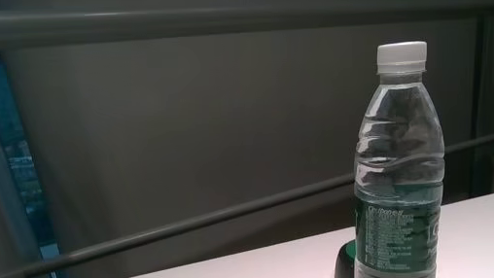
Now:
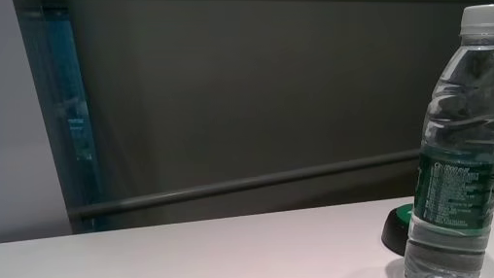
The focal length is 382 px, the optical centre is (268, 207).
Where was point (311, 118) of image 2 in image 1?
[267, 143]
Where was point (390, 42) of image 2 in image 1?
[338, 62]
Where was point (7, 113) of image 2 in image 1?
out of view
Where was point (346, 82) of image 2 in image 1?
[299, 104]
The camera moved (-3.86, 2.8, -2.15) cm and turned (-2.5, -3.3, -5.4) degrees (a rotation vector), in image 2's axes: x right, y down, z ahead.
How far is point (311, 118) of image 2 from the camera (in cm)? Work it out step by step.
Same point in image 1: (267, 143)
Lens distortion: small
Without the rotation = (267, 143) rotated by (2.5, 3.3, 5.4) degrees = (296, 127)
Parallax in x = 296 − 311 = -15 px
Pixels from centre = 296 − 268 = 28 px
Depth = (focal length × move right − pixels from centre × move ahead) / parallax = (382 × (-3.86) − 28 × (-2.15)) / (-15) = (-1474.52 − (-60.2)) / (-15) = -1414.32 / (-15) = 94.3 cm
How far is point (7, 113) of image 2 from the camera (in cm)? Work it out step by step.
Same point in image 1: out of view, so can't triangulate
Depth ≈ 41.2 cm
